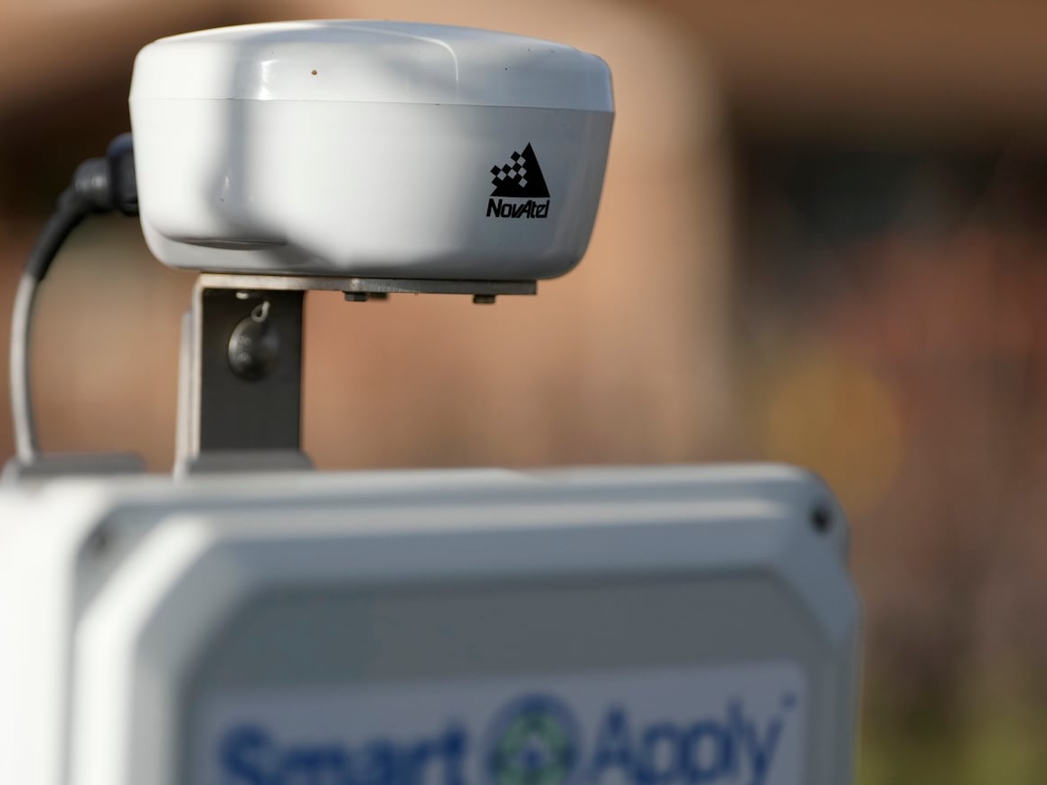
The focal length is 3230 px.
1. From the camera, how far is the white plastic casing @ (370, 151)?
105 cm
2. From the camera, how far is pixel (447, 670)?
96 cm
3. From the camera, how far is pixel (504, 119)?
107 cm
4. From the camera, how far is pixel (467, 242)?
107 cm
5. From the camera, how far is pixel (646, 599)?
99 cm
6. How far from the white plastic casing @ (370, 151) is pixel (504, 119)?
5 cm
